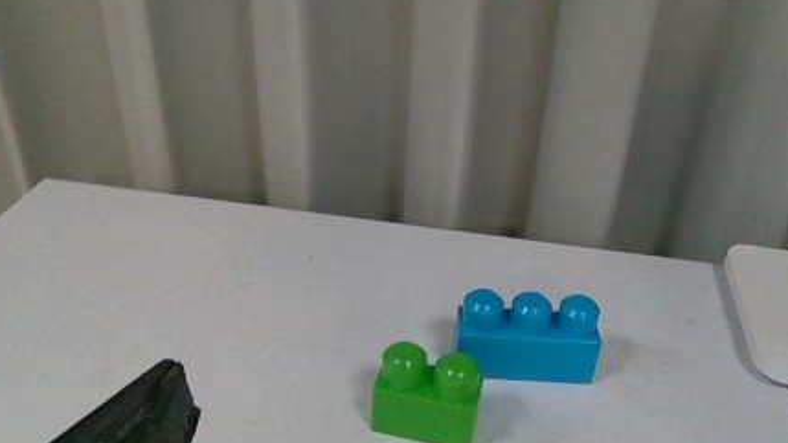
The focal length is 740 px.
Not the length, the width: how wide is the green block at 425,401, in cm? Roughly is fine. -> 6
